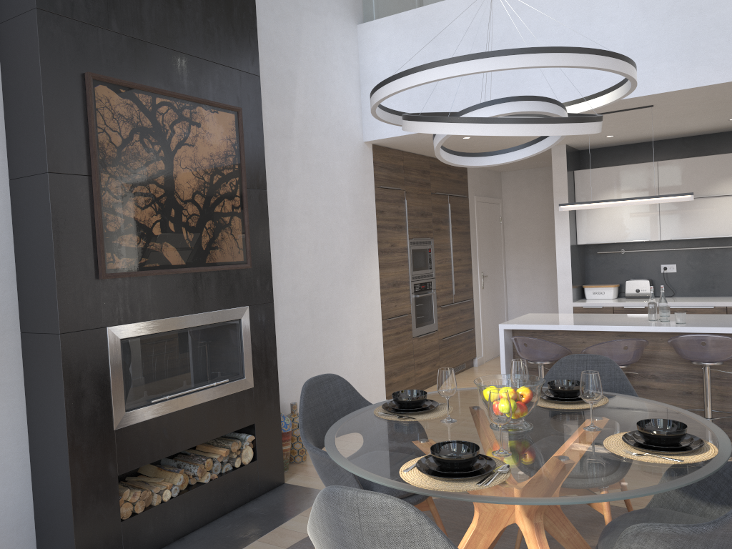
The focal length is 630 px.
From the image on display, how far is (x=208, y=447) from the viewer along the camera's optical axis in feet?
12.6

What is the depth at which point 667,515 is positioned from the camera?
2.29 metres

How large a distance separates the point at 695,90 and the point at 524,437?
3.28 meters

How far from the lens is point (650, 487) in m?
1.84

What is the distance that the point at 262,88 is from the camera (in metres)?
4.61

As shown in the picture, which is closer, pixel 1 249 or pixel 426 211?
pixel 1 249

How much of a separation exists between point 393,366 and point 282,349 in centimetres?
169

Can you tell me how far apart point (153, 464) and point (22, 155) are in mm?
1856

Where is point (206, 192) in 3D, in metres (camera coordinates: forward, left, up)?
(3.66, 0.92, 0.47)

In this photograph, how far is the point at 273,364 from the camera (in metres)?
4.14

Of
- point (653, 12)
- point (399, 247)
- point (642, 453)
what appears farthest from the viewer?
point (399, 247)

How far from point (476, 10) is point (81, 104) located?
336 centimetres

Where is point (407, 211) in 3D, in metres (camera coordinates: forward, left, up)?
(6.41, -0.42, 0.64)

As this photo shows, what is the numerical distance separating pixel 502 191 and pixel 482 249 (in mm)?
1155

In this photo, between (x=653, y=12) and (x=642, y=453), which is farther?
(x=653, y=12)

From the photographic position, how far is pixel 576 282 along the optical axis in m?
6.79

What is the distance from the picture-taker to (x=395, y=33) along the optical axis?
5.53m

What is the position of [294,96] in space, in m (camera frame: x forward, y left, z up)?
(4.92, 0.56, 1.38)

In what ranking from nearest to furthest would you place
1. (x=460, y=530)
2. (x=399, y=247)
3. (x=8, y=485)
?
(x=8, y=485) → (x=460, y=530) → (x=399, y=247)

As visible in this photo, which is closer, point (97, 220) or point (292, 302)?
point (97, 220)

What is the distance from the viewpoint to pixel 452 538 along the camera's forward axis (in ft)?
10.7

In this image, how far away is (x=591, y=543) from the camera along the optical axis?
3.11 m

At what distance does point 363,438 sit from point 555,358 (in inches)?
109
